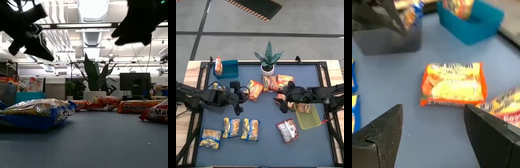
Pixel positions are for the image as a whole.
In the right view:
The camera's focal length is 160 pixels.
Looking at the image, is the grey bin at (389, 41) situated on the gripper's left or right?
Left
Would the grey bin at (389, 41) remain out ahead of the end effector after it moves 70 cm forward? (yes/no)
No
